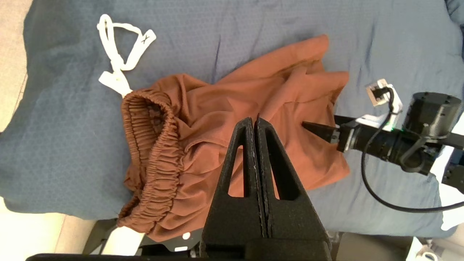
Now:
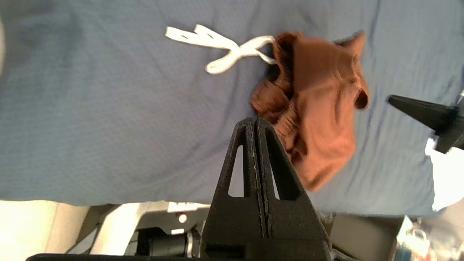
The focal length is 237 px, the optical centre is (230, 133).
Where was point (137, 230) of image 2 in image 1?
[141, 247]
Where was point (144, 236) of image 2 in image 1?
[148, 253]
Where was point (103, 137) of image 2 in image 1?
[115, 154]
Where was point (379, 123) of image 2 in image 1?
hidden
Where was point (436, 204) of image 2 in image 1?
[445, 225]
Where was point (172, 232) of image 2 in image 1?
[175, 249]
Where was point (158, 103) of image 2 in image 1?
hidden
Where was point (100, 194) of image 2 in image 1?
[110, 207]
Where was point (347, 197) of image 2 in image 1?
[351, 215]
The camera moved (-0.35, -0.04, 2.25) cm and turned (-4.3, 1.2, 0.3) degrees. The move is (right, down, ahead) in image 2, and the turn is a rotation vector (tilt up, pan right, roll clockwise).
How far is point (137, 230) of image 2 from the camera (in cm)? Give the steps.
Same point in image 1: (141, 247)
Lens distortion: small
Corrected for the turn = (141, 247) rotated by (4.3, -1.2, -0.3) degrees = (139, 227)
Shift in y = 227 - 230 = -3 px, too small to triangulate
Estimated depth ≈ 70.5 cm
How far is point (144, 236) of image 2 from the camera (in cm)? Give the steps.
Same point in image 1: (148, 253)
Lens distortion: small
Corrected for the turn = (148, 253) rotated by (4.3, -1.2, -0.3) degrees = (146, 233)
Shift in y = 233 - 236 = -3 px, too small to triangulate
Estimated depth ≈ 72.4 cm
